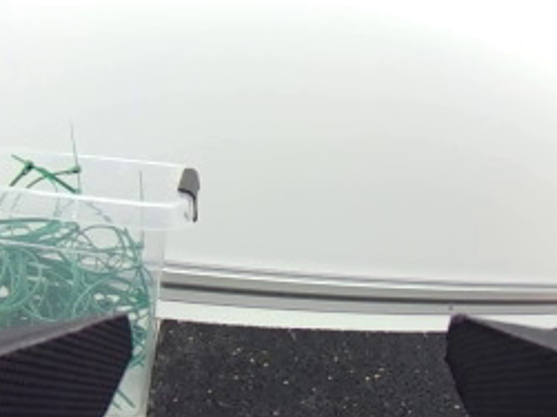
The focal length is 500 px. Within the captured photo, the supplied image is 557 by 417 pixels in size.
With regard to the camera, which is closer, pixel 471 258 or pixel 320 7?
pixel 320 7

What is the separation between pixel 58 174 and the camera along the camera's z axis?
443mm

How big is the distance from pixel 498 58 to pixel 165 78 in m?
0.451

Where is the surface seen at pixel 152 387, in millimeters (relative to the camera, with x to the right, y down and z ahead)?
(-103, 146, 384)

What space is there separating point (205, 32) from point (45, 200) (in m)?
0.359

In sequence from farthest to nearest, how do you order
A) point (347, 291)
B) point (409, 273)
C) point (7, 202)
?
point (409, 273) > point (347, 291) > point (7, 202)

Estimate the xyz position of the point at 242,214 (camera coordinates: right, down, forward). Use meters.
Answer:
(-0.045, 0.007, 0.635)

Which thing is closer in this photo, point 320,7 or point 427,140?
point 320,7

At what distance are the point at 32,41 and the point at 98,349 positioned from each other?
0.579 meters

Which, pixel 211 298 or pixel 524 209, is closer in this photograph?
pixel 211 298

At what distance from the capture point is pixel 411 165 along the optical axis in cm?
65.3

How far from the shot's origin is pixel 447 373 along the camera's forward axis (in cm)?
46.3

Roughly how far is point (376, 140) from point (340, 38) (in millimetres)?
139

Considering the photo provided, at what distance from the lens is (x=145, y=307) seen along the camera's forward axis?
327mm

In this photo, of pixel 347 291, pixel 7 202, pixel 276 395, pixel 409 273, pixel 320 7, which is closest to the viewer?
pixel 7 202

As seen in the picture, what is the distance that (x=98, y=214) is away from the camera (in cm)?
29.6

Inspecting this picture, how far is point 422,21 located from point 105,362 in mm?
626

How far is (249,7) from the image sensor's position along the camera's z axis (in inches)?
22.66

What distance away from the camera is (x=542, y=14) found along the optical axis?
629 mm

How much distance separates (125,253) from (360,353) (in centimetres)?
28.1

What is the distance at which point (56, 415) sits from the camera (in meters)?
0.074

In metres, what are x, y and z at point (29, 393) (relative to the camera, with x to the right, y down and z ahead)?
(-0.038, 0.028, 0.067)

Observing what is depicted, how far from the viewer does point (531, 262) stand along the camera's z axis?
2.367ft
